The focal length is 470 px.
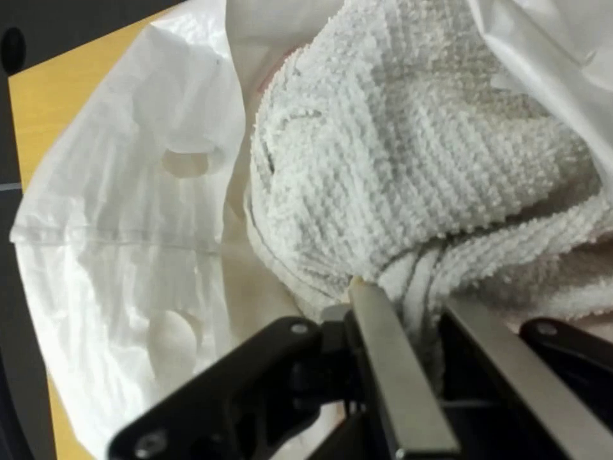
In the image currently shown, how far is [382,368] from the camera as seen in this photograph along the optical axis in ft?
0.31

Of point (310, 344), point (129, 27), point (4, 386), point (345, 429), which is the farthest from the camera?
point (4, 386)

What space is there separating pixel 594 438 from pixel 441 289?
5.5cm

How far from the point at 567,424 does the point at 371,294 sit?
0.06m

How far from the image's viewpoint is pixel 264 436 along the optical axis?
10.4cm

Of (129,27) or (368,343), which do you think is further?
(129,27)

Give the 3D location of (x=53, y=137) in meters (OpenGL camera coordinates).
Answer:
(-0.285, 0.104, -0.528)

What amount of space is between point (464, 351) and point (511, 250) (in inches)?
1.15

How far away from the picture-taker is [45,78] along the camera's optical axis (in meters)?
0.52

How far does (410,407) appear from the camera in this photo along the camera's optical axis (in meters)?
0.08

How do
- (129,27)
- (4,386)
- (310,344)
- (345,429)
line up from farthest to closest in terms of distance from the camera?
(4,386) → (129,27) → (310,344) → (345,429)

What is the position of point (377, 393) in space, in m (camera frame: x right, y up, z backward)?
(0.013, -0.031, -0.087)

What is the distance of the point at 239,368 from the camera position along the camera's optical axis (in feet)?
0.33

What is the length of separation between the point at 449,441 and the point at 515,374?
3.2 centimetres

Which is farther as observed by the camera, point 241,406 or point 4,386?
point 4,386

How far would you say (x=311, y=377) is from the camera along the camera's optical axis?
116 mm

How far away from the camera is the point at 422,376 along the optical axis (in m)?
0.09

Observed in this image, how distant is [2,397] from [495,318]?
0.97 m

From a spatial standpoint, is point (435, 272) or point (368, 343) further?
point (435, 272)

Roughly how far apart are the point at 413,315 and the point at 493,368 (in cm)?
2.9

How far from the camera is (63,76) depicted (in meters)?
0.51

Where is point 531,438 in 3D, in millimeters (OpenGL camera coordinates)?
(39, -37, -82)

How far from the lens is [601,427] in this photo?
76 mm
